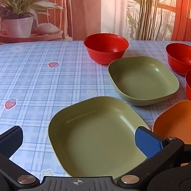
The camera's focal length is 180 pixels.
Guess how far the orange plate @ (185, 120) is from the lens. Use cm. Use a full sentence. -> The distance between the lens and the orange plate @ (185, 120) is 31.4 centimeters.
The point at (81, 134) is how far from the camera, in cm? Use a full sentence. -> The point at (81, 134) is at a depth of 29.7 centimeters.
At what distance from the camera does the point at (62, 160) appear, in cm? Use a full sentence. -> In camera coordinates, the point at (62, 160) has a depth of 24.7 centimeters.
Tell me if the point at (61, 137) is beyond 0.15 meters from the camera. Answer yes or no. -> Yes
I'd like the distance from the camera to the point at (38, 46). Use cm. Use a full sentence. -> The camera is separated from the point at (38, 46) by 54.4 centimeters.
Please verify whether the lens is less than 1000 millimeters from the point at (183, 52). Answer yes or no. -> Yes
